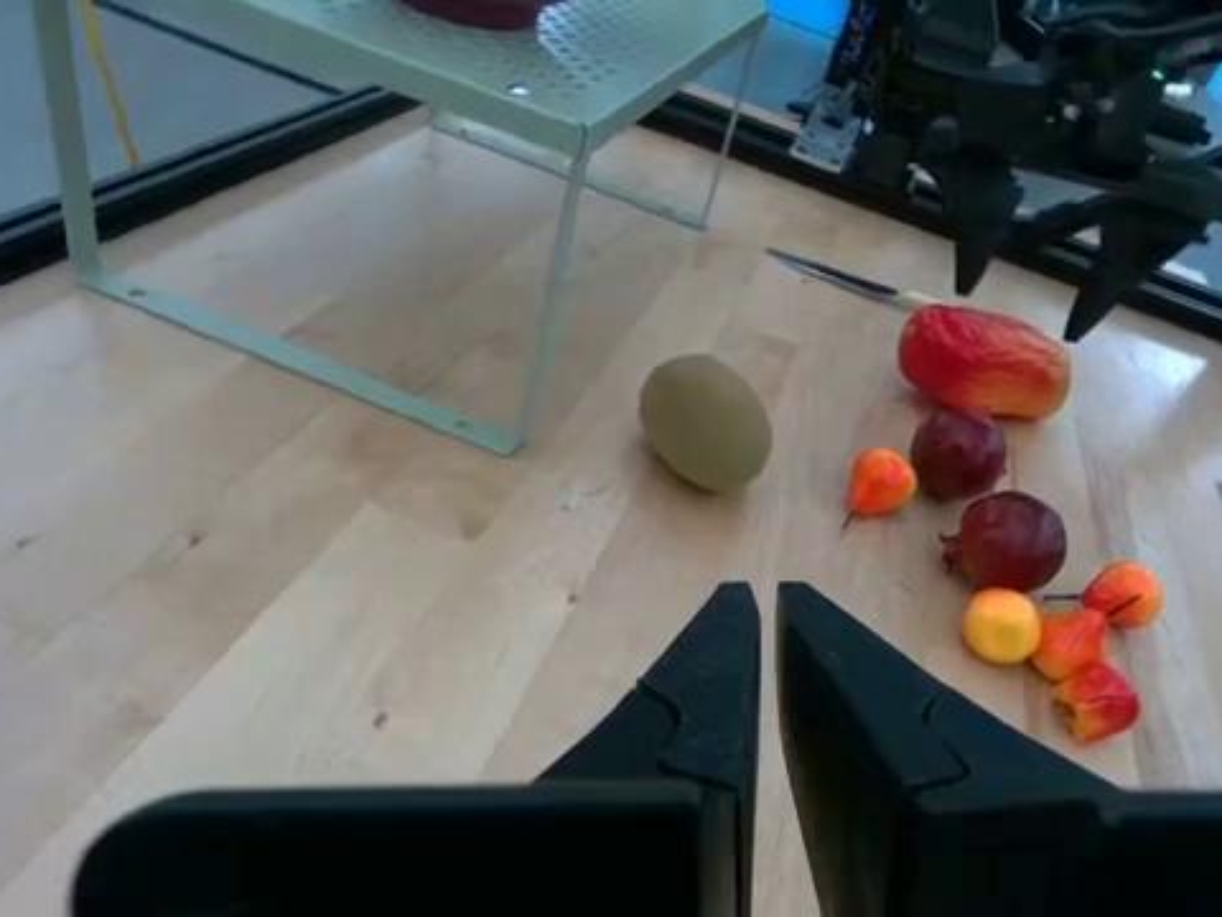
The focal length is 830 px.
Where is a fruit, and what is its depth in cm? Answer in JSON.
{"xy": [986, 365], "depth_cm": 47.1}
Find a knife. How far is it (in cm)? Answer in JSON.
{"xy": [826, 271], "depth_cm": 61.1}
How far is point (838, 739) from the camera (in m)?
0.076
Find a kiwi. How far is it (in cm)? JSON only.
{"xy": [709, 431], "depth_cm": 36.9}
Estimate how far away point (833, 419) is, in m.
0.465
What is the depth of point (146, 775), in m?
0.233
